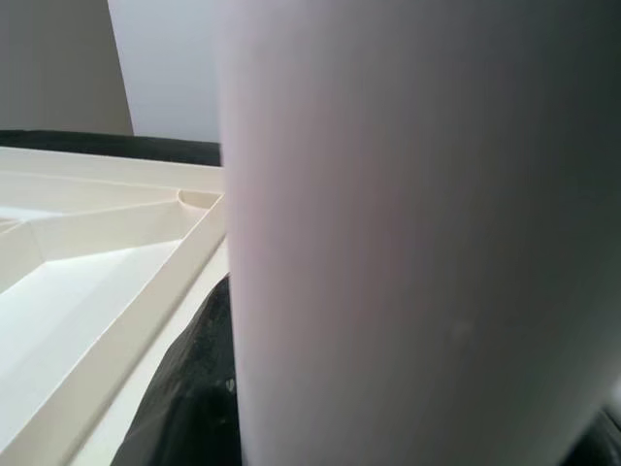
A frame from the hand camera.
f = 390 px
Input: Of the spot at pixel (332, 156) and the spot at pixel (93, 254), which is a longer way from the camera? Reply in plain English.
Output: The spot at pixel (93, 254), I'd say.
Input: How far off is the spot at pixel (349, 74) from whoever took this picture? Use inches. Reply in plain English.
Output: 2.0 in.
Input: Distance of the spot at pixel (349, 74) relative to the spot at pixel (332, 156)? Use inches. Reply in plain English.
Output: Somewhere around 0.4 in.
Input: So how far is the spot at pixel (93, 254) from the spot at pixel (582, 51)? Use inches. Reply in plain English.
Output: About 9.7 in apart.
Input: Estimate how far from the lens the spot at pixel (517, 129) is. Use inches. Reply in plain English.
Output: It's roughly 1.9 in from the lens.
Input: At what distance from the camera does the spot at pixel (353, 358) appear? Use inches. Reply in plain English.
Output: The depth is 2.4 in.
